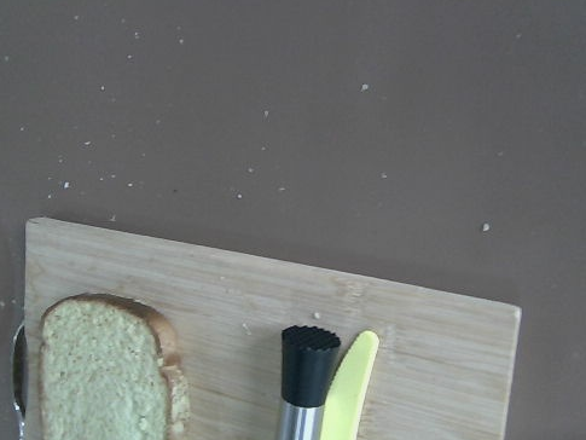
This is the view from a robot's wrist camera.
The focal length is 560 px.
Measure the spot at pixel (369, 63) to the spot at pixel (251, 155), straight line.
[a] 0.08 metres
[b] 0.04 metres
-> a
distance the spot at pixel (127, 148) and the spot at pixel (352, 102)
[a] 0.08 metres
[b] 0.16 metres
[c] 0.11 metres
-> b
how about the spot at pixel (369, 63), is it farther than 0.6 metres from the camera
[a] Yes
[b] No
-> b
How far are the spot at pixel (483, 184) and the spot at pixel (19, 131) from each other?
[a] 0.32 metres
[b] 0.63 metres
[c] 2.42 metres
[d] 1.24 metres
-> a
Quick one: the spot at pixel (19, 131) nearer the lens than the spot at pixel (533, 33)?
[a] No
[b] Yes
-> a
Depth reading at the spot at pixel (352, 102)?
[a] 0.19 metres
[b] 0.30 metres
-> b
Would you say the spot at pixel (483, 184) sits under 0.1 metres away from the camera?
[a] No
[b] Yes
-> a
If I'm looking through this camera, how far away is the spot at pixel (127, 148)?
[a] 0.03 metres
[b] 0.37 metres
[c] 0.08 metres
[d] 0.17 metres
-> b
